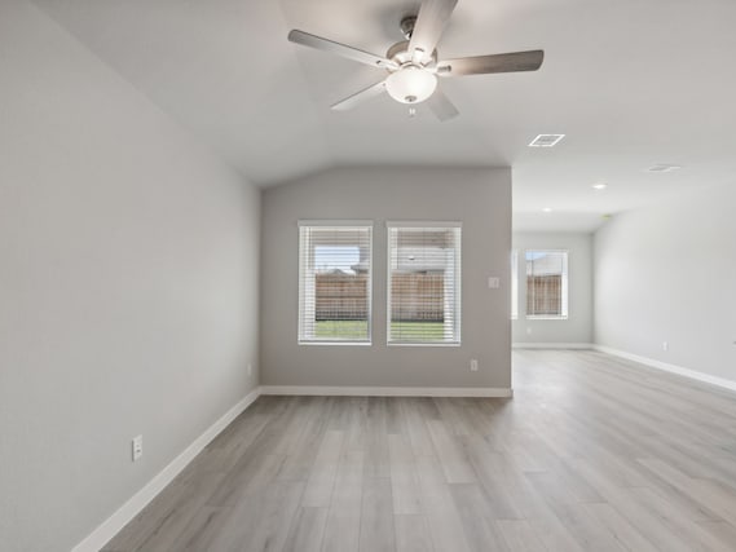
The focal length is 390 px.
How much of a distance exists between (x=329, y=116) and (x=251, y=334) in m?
2.46

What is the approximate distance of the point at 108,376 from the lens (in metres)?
2.08

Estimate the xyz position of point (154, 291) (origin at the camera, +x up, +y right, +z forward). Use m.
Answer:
(-0.10, -1.33, 2.50)

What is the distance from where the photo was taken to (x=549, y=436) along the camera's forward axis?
3.37 m

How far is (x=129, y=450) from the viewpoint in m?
2.26

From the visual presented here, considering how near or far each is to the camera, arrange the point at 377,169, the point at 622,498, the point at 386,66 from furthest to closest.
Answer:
the point at 377,169, the point at 622,498, the point at 386,66

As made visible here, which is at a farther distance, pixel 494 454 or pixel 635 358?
pixel 635 358

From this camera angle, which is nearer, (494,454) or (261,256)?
(494,454)

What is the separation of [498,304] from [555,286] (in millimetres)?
4564

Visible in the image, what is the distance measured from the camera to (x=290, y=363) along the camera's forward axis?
4661mm

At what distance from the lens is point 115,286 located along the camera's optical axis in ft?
6.98

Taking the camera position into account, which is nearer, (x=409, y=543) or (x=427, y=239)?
(x=409, y=543)

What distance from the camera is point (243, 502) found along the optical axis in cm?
238

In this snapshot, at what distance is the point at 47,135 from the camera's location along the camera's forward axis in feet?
5.54

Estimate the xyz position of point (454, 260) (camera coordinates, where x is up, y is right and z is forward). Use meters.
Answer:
(0.19, 1.05, 4.70)

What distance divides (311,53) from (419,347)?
3271 mm

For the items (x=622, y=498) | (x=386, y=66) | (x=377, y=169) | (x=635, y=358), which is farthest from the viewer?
(x=635, y=358)

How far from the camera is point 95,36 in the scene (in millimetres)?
1845

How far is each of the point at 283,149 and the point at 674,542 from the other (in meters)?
3.91

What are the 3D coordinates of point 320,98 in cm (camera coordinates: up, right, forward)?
(133, -36, 297)

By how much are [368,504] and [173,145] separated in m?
2.63

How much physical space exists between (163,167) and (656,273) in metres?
7.09

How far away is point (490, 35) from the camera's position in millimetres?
2178
